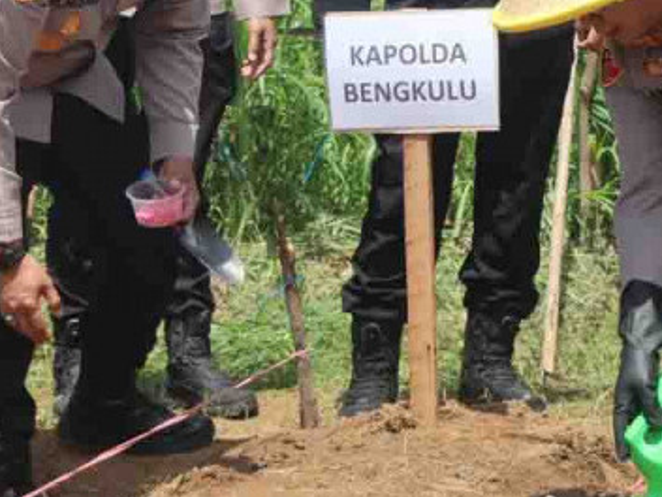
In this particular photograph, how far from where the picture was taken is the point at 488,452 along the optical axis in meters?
4.75

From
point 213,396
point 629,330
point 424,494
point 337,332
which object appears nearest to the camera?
point 629,330

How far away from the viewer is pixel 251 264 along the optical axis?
7.41 m

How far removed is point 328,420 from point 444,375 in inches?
24.2

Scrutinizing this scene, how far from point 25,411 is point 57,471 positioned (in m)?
0.53

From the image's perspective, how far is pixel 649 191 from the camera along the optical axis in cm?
386

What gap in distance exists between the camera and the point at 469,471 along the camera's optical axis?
4644 millimetres

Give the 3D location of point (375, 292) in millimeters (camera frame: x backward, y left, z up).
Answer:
(-5276, -127, -126)

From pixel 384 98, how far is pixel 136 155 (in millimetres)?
737

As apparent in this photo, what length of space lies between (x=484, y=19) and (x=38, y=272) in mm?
1451

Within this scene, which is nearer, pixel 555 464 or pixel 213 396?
pixel 555 464

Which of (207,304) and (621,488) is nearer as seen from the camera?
(621,488)

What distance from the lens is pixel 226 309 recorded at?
7083 millimetres

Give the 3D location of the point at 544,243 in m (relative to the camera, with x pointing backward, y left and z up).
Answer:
(-7.24, -0.84, 0.02)

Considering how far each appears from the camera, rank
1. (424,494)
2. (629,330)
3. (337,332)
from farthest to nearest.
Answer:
(337,332) → (424,494) → (629,330)

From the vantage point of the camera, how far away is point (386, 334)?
5294mm

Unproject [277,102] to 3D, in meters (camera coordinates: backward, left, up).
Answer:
(-7.59, 0.22, 0.60)

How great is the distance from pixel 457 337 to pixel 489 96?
1.96m

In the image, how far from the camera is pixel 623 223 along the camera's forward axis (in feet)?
12.8

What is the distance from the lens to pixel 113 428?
16.5 ft

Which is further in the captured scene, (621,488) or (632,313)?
(621,488)

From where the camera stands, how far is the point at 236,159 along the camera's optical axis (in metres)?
7.57

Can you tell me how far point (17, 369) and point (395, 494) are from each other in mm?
960
